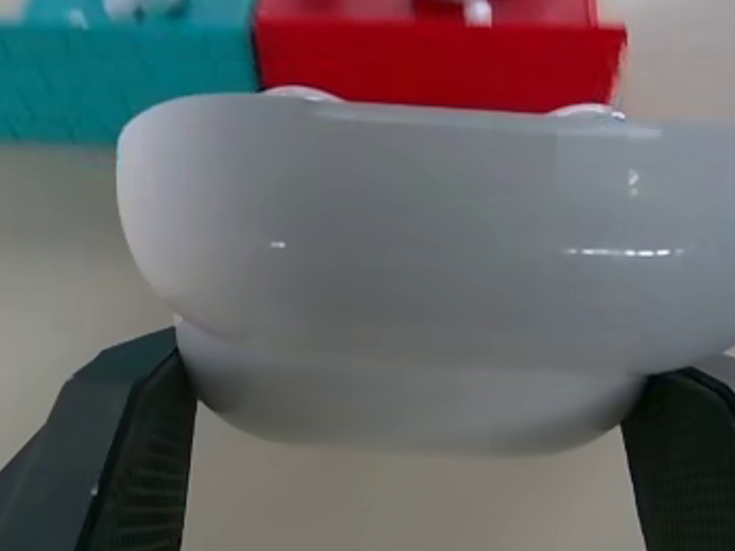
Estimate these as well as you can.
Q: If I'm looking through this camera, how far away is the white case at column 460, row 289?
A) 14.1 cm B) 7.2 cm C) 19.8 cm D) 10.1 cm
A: B
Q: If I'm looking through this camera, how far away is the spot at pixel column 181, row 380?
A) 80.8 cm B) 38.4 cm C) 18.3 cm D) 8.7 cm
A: D
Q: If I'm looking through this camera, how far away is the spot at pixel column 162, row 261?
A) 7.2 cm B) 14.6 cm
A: A
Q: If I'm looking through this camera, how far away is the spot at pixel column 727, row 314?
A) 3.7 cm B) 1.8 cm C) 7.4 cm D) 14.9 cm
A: C
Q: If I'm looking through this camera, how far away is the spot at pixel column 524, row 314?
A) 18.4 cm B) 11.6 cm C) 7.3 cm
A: C
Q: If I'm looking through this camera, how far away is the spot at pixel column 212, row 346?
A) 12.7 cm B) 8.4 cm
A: B
